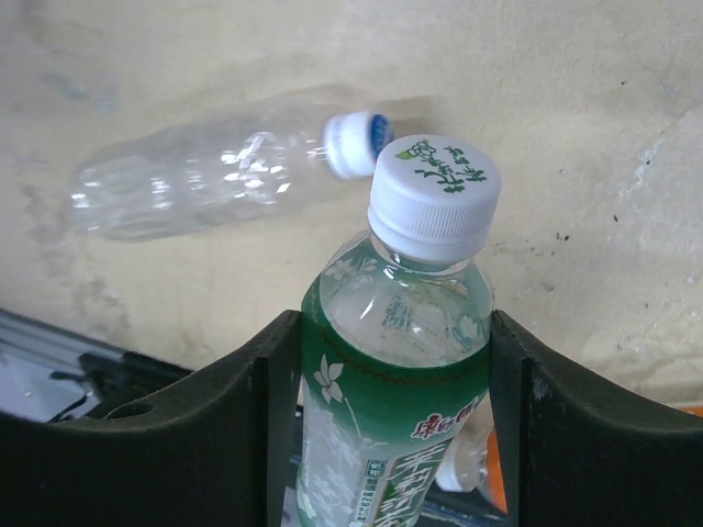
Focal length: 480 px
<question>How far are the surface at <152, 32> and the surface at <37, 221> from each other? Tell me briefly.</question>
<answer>Roughly 10.5 in.</answer>
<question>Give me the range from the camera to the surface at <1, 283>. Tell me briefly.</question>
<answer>Approximately 22.9 in.</answer>
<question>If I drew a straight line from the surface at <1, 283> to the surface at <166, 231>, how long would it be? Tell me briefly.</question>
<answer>About 12.8 in apart.</answer>
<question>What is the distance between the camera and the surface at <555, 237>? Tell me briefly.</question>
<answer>The camera is 9.2 in from the surface at <555, 237>.</answer>
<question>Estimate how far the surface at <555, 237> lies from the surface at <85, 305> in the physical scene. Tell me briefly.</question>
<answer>Estimated: 18.5 in.</answer>
